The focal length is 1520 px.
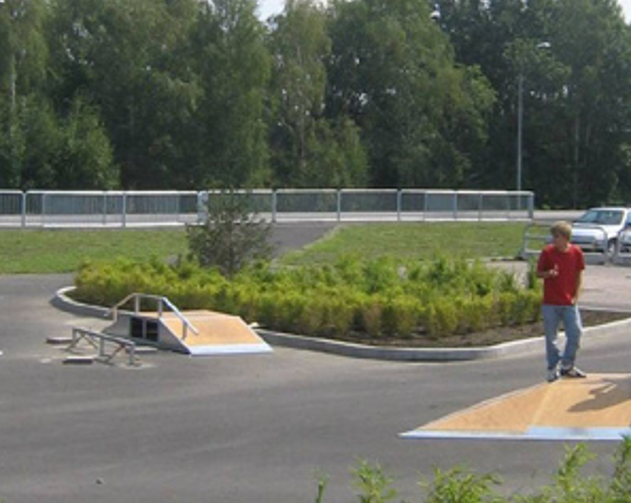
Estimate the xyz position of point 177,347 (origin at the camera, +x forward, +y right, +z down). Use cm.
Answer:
(1996, -180, 125)

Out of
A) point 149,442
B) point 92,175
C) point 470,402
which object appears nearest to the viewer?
point 149,442

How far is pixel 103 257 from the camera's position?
4018 cm

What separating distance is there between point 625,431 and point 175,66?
6264 centimetres

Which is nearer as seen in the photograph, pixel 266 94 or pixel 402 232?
pixel 402 232

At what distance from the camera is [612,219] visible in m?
49.4

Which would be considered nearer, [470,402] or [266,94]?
[470,402]

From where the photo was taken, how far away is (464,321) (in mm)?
21625

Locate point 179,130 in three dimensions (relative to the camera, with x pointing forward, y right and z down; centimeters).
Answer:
(7392, -660, -588)

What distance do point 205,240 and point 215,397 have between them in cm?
1200

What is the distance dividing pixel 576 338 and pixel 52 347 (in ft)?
24.5

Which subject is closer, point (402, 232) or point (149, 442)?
point (149, 442)

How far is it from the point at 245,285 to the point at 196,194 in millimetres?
30922

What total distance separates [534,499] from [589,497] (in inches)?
13.2

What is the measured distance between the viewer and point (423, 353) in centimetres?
1967

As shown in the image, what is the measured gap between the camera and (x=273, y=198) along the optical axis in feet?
186

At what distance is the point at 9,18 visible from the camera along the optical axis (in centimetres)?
6917

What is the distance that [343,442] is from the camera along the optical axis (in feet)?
42.8

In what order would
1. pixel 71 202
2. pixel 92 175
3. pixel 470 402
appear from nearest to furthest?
pixel 470 402
pixel 71 202
pixel 92 175

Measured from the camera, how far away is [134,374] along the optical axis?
17.8 m

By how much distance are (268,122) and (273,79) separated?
7.98 ft

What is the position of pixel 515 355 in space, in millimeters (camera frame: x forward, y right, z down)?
(20329, 2667, 1389)

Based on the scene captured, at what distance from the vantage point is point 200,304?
23.6 meters
